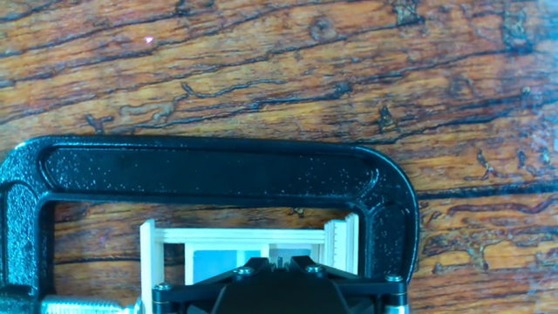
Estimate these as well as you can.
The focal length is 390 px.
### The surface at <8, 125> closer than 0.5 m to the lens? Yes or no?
Yes.

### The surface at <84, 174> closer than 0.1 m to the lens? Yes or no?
No.

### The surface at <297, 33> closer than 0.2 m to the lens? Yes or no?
No.

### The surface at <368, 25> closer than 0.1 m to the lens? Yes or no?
No.

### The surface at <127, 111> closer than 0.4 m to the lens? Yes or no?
Yes.

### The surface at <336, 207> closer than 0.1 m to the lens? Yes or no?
No.

